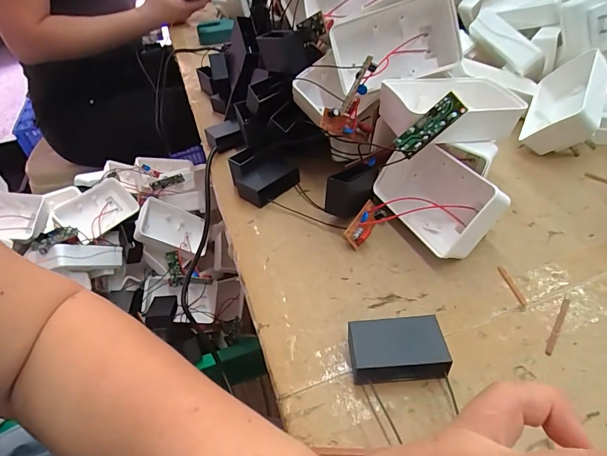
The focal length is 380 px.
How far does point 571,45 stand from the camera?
38.0 cm

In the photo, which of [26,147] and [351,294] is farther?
[26,147]

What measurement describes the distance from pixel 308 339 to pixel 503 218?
17.8 centimetres

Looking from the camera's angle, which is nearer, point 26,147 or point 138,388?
point 138,388

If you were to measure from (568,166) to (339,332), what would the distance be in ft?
0.855

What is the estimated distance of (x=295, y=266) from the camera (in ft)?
0.894

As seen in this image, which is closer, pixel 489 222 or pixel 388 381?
pixel 388 381

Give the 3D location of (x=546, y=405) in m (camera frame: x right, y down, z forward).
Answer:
(0.083, 0.060, 0.130)

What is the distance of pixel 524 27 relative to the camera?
46.5cm

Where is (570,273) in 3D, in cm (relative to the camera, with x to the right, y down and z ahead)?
(17.1, 2.9, 24.5)

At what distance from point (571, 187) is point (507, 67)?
0.184 metres

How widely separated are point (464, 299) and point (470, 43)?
34.6 centimetres

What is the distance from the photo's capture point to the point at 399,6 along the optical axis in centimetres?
27.9

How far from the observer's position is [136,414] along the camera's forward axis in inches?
6.47

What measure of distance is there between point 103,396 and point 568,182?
35.7 centimetres

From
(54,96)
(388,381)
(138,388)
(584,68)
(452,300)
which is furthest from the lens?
(54,96)

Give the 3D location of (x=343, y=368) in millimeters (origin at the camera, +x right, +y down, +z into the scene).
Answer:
(22, 77, 210)

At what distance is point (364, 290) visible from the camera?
0.251 m

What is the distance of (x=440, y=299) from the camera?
24.0 centimetres

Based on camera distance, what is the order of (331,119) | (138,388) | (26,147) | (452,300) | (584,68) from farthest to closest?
(26,147) → (584,68) → (331,119) → (452,300) → (138,388)

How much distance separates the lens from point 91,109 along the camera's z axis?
0.878 m

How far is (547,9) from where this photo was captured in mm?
443

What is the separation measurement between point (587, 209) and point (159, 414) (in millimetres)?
318
